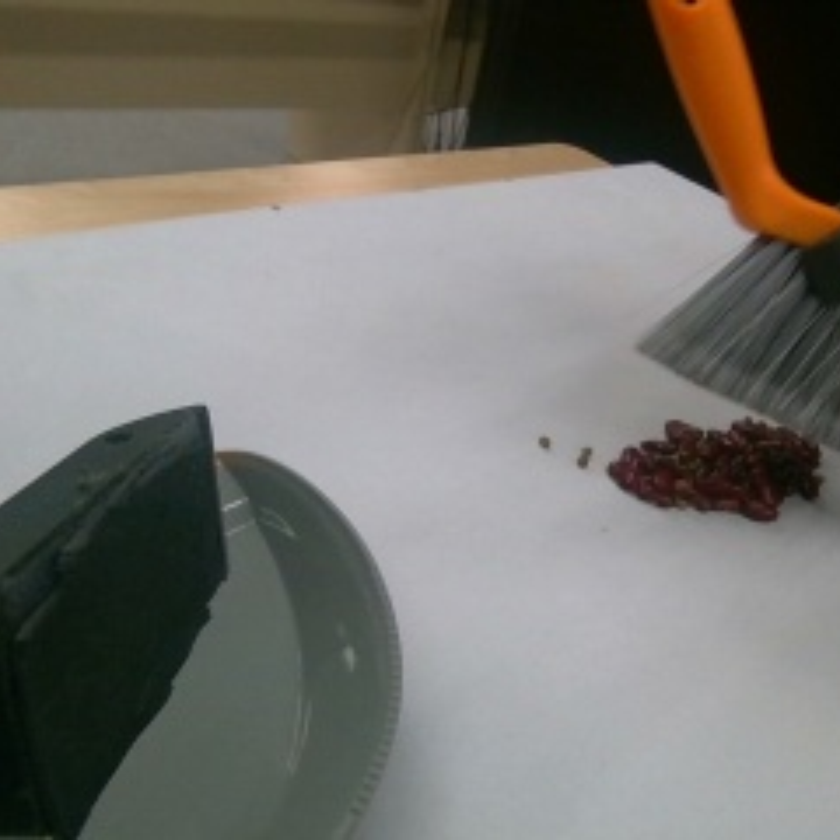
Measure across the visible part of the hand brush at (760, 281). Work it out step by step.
Physical size ≈ 8.2 cm
Opposite edges: (665, 367), (839, 210)
Size in pixels = √((839 − 665)² + (367 − 210)²) = 234 px
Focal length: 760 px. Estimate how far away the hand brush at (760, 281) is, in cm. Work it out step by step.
Distance from the camera = focal length × physical size / size in pixels = 760 × 8.2 / 234 = 26.6 cm
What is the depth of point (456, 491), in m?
0.283
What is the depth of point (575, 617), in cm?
24.8
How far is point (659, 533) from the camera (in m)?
0.291
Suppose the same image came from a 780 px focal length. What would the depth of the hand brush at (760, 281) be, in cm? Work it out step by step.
Distance from the camera = focal length × physical size / size in pixels = 780 × 8.2 / 234 = 27.3 cm
